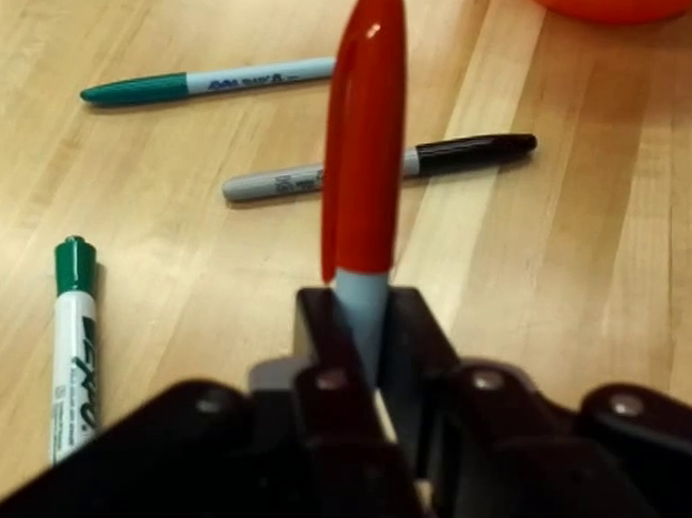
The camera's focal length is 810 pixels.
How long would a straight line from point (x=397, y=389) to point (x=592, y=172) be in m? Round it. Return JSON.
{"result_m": 0.24}
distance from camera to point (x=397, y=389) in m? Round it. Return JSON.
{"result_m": 0.16}
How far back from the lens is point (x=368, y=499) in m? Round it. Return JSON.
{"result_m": 0.09}
